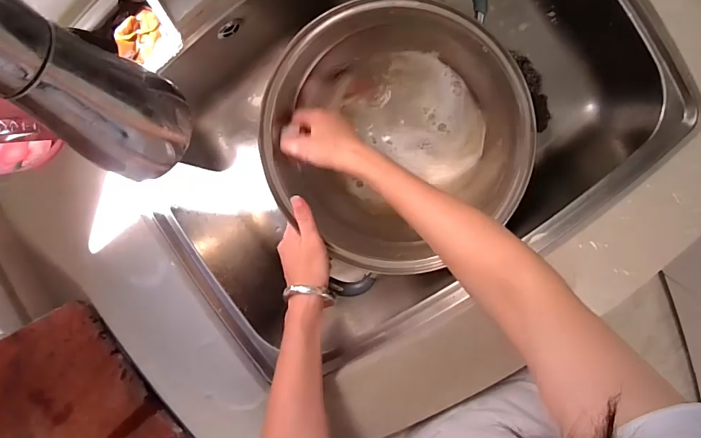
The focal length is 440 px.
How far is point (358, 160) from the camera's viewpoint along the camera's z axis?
43.7 cm

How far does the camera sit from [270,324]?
1.739ft

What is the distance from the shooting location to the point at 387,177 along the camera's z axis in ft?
1.354

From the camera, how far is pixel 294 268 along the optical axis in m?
0.484

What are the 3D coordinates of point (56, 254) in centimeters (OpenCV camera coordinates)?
(-39.3, 5.9, 50.1)

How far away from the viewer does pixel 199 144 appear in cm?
61.1

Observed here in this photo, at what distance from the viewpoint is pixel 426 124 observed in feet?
1.969

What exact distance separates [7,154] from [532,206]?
643 mm

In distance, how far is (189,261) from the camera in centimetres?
48.7

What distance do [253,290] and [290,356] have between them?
5.22 inches

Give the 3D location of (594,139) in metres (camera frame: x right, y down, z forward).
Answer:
(0.340, -0.102, 0.541)

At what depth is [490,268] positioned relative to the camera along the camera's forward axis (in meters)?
0.330

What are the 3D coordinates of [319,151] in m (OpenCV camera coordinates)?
(-0.033, -0.071, 0.463)

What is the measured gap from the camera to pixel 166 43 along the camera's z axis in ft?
1.267

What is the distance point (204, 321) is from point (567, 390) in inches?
15.00
